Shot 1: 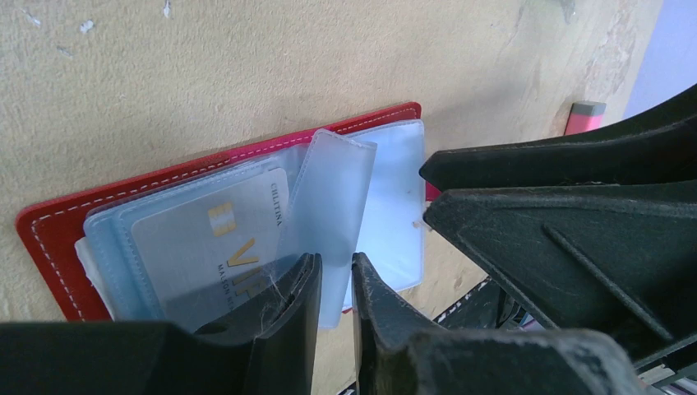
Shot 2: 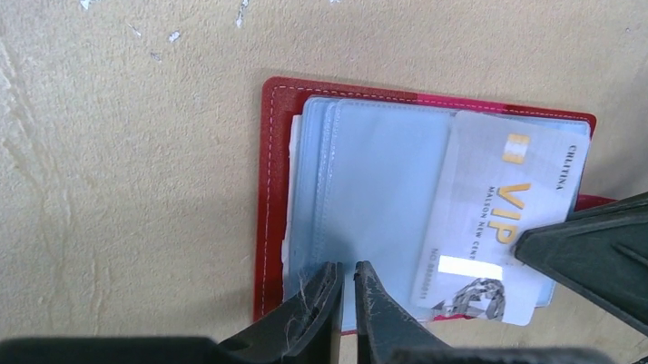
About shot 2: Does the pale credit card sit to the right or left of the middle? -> Right
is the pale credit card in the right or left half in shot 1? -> Left
